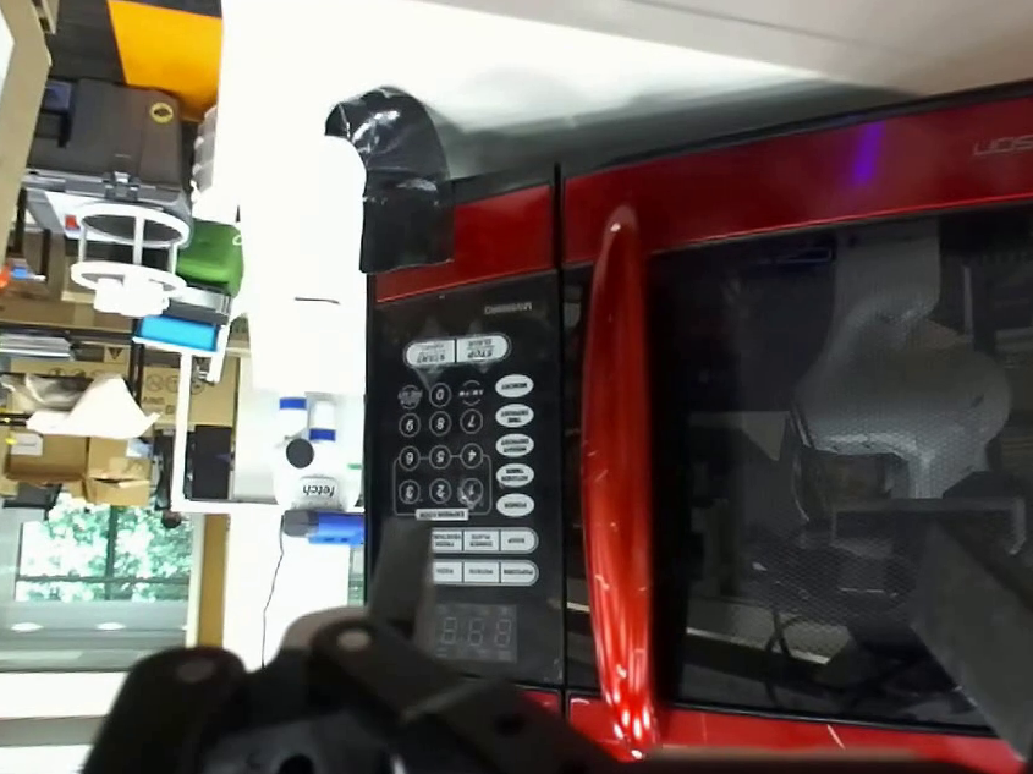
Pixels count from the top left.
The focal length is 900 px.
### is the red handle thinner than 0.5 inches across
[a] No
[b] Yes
[a]

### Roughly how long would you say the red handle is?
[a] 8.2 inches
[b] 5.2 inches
[a]

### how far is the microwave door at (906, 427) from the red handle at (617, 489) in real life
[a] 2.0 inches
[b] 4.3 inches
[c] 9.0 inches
[b]

